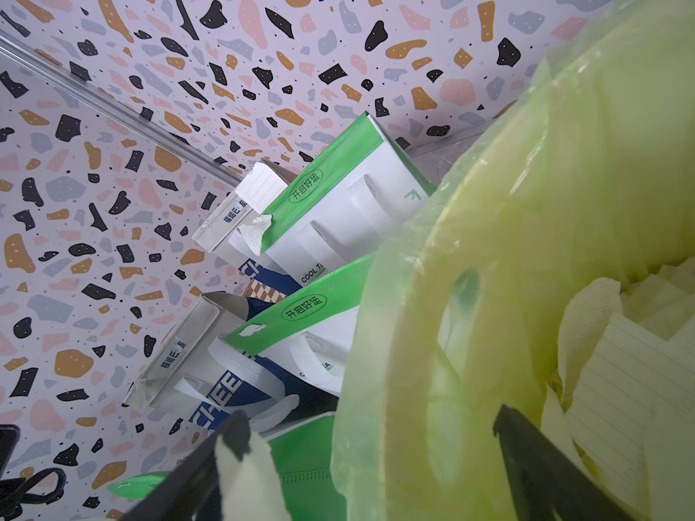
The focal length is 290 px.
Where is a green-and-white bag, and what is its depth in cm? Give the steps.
Position in the image: (348, 203)
Edges: (280, 265), (402, 151)
Span in pixels = sqrt((402 - 280)^2 + (265 - 151)^2) = 167 px
True span ≈ 19.3 cm
Distance from the camera = focal length * true span / span in pixels = 290 * 19.3 / 167 = 33.5 cm
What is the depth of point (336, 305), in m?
0.22
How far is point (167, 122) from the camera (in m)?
0.73
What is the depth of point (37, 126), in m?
0.62
